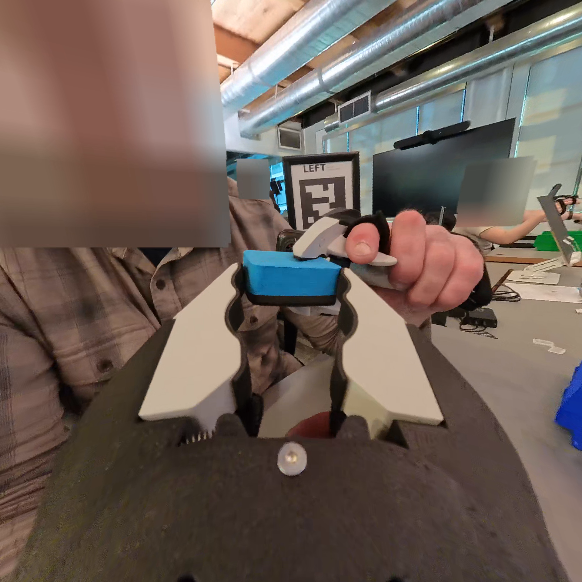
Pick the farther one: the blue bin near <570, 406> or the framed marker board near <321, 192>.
the framed marker board

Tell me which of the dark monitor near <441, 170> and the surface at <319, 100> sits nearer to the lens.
the dark monitor near <441, 170>

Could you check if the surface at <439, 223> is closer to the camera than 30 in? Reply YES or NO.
NO

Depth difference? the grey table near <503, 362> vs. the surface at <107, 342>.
7.9 in

